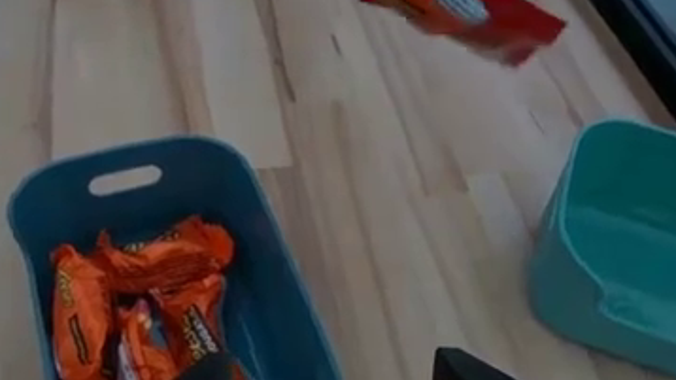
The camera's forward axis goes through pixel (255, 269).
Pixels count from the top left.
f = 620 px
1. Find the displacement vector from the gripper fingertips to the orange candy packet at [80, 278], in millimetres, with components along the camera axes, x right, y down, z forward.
[-84, -15, 141]
